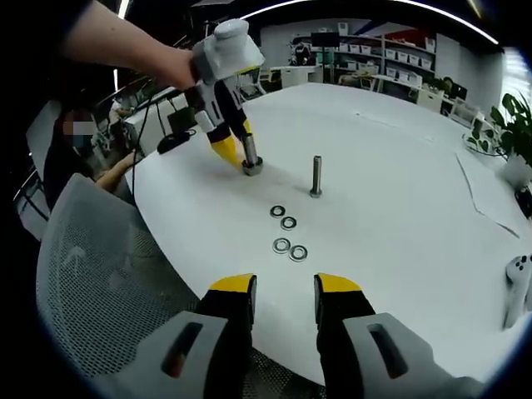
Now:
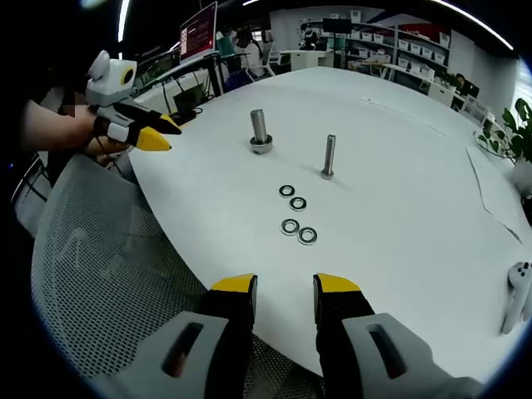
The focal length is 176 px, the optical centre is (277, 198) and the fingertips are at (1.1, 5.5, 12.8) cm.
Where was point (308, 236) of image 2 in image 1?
[298, 254]
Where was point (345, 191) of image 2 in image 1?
[335, 206]
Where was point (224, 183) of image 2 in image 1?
[217, 205]
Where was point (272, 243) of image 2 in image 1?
[265, 261]
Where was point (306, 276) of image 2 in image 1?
[302, 289]
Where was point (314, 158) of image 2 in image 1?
[303, 177]
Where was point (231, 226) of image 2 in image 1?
[225, 246]
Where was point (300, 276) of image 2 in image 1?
[296, 291]
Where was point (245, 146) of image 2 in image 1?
[236, 168]
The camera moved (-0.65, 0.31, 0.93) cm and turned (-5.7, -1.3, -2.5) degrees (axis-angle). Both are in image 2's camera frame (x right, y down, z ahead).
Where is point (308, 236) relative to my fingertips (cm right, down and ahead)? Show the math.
Match in image 1: (298, 254)
Lens distortion: small
With the camera's turn undone = (298, 254) rotated by (5.7, 1.3, 2.5) degrees = (299, 236)
Parallax in x = 299 − 308 = -9 px, too small to triangulate
Depth ≈ 17.6 cm
Right of the camera = (x − centre x) × depth ÷ focal length = (308 − 277) × 17.6 ÷ 176 = 3.1 cm
Down from the camera = (y − centre y) × depth ÷ focal length = (236 − 198) × 17.6 ÷ 176 = 3.8 cm
Offset = (right, down, depth) − fingertips = (3.1, 3.8, 17.6) − (1.1, 5.5, 12.8) = (2.0, -1.7, 4.8) cm
Between the fingers? no
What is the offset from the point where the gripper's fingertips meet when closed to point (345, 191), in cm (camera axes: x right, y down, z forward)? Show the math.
Match in image 1: (335, 206)
Lens distortion: small
With the camera's turn undone = (335, 206) rotated by (5.7, 1.3, 2.5) degrees = (339, 191)
Parallax in x = 339 − 345 = -6 px, too small to triangulate
Depth ≈ 21.0 cm
Right of the camera ≈ 8.6 cm
Down from the camera ≈ -0.9 cm
Offset = (right, down, depth) − fingertips = (8.6, -0.9, 21.0) − (1.1, 5.5, 12.8) = (7.5, -6.4, 8.2) cm
Between the fingers? no
